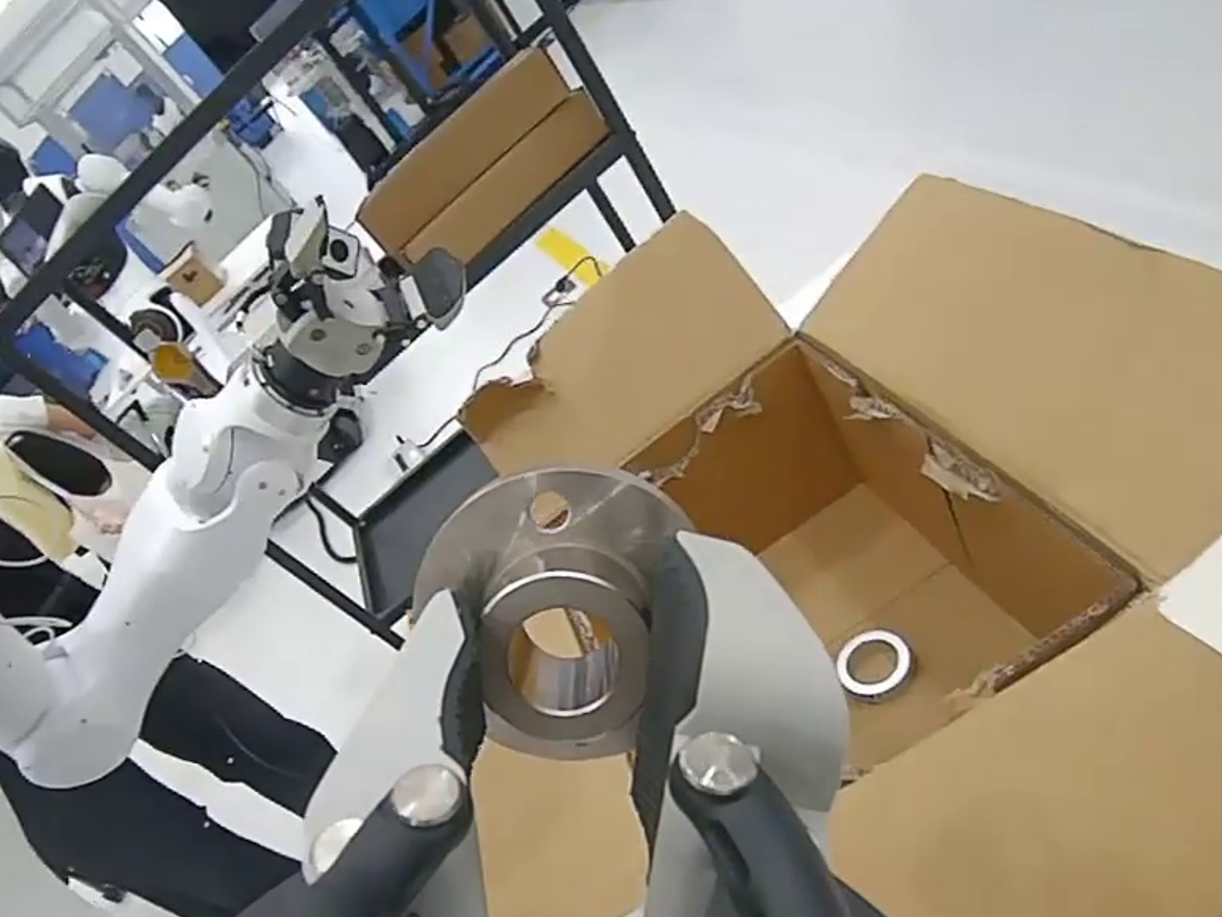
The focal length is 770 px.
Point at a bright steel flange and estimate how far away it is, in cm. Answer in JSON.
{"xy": [553, 558], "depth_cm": 12.5}
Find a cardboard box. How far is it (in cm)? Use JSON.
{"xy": [1024, 412], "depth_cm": 38.2}
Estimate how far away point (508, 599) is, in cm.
12.2
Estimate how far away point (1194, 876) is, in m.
0.244
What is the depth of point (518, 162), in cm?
95.2
